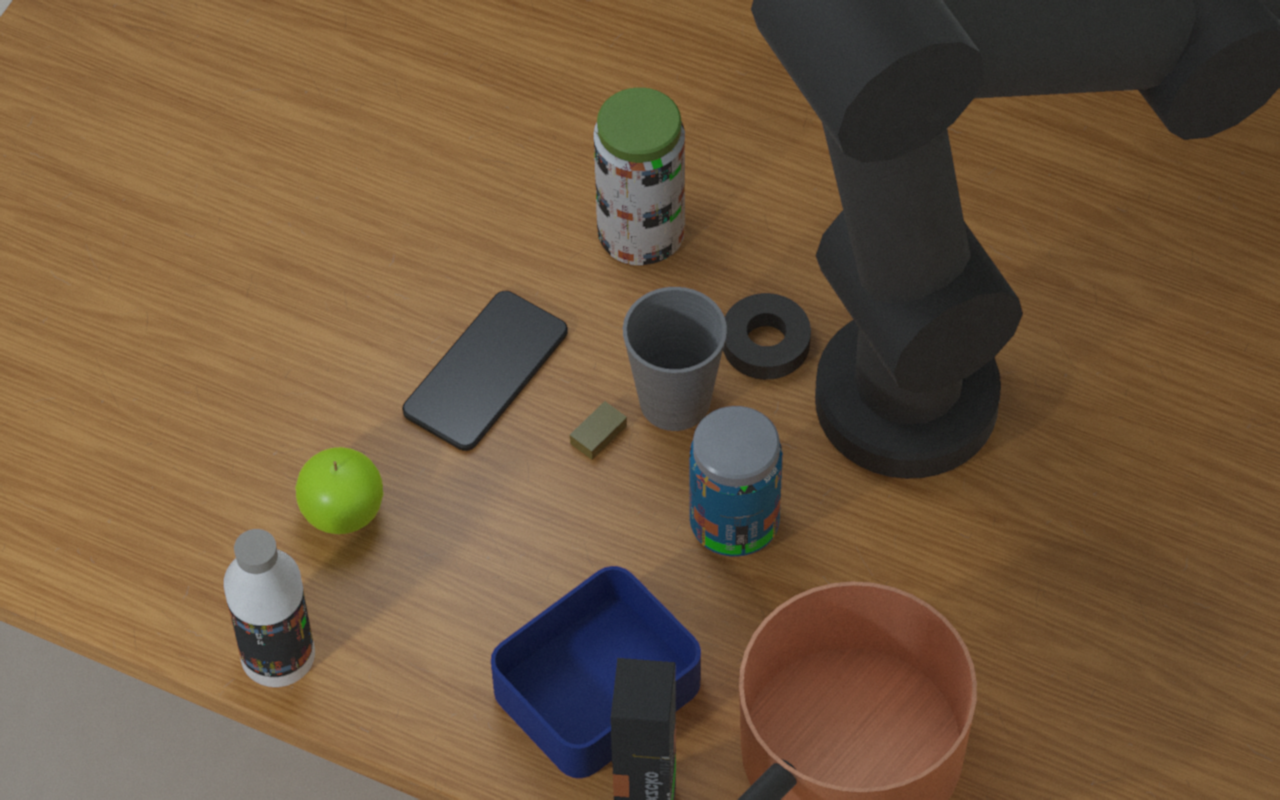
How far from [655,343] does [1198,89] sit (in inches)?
19.03

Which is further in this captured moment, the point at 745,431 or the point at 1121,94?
the point at 1121,94

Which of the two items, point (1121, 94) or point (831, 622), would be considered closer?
point (831, 622)

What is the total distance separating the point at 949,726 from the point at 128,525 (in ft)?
2.131

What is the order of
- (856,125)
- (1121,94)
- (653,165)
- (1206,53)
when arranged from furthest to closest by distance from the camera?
(1121,94)
(653,165)
(1206,53)
(856,125)

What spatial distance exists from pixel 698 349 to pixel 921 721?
1.151 feet

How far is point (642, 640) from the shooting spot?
2.504 metres

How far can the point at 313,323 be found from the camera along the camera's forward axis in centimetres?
266.8

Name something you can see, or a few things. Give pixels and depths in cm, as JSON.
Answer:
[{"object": "pot", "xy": [855, 698], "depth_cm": 247.4}]

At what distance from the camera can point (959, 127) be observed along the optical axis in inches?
109.00

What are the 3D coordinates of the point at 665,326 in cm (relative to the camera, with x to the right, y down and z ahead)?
(2.0, -5.7, 259.1)

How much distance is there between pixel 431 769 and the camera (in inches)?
96.48

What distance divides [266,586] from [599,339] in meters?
0.403

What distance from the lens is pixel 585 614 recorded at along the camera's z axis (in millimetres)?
2515

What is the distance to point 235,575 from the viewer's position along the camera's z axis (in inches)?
94.11

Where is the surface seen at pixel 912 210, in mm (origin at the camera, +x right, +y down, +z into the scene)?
(190, -132, 2312)

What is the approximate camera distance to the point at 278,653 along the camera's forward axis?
244.7 cm

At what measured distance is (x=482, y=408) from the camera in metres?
2.612
